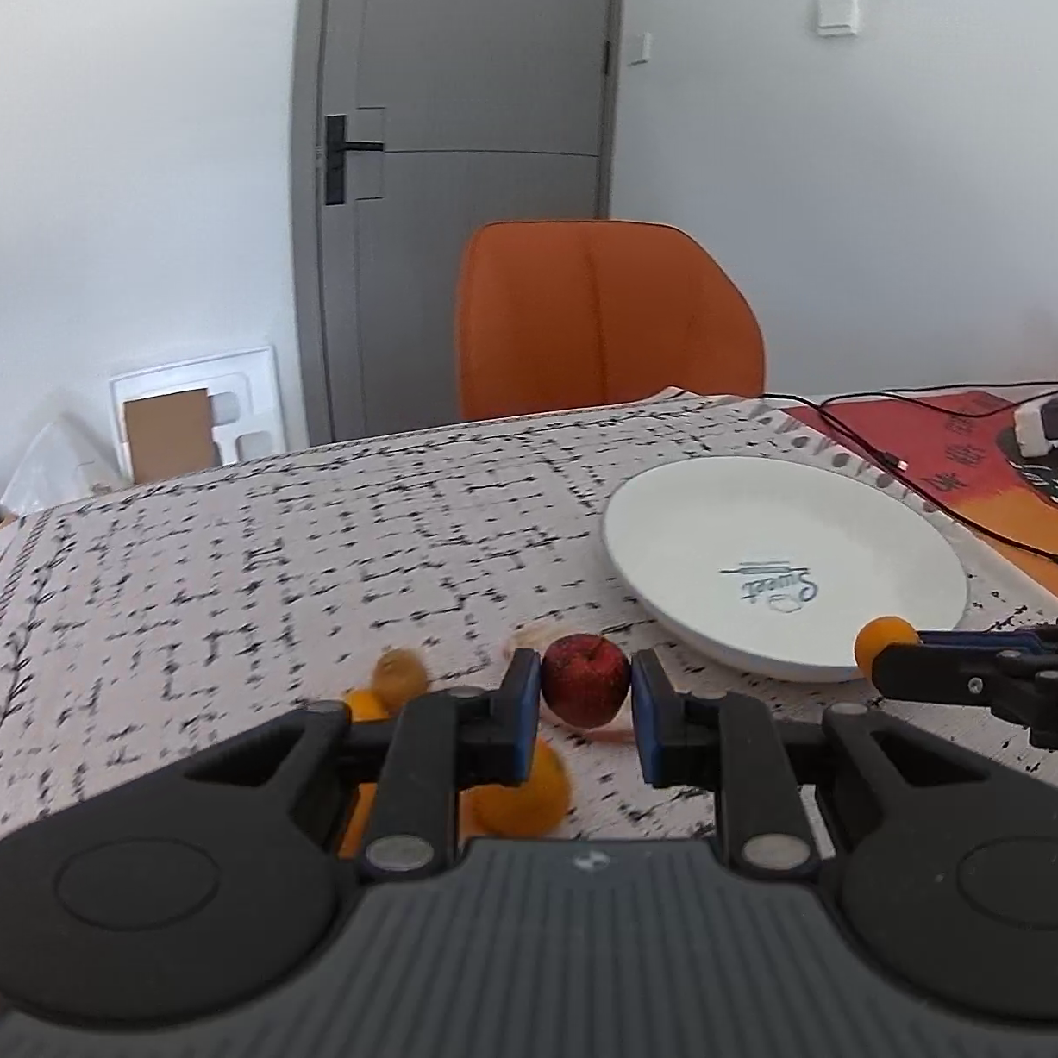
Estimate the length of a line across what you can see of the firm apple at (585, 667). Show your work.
True span ≈ 2.2 cm
Endpoints: (585, 633), (585, 730)
Apparent span = 730 − 633 = 97 px
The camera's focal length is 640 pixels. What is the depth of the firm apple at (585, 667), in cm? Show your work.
Depth = focal length × true span / apparent span = 640 × 2.2 / 97 = 14.5 cm
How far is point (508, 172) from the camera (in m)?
1.55
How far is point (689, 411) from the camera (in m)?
0.60
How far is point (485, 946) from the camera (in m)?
0.05
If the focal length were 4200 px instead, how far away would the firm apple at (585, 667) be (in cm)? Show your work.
Depth = focal length × true span / apparent span = 4200 × 2.2 / 97 = 95.3 cm
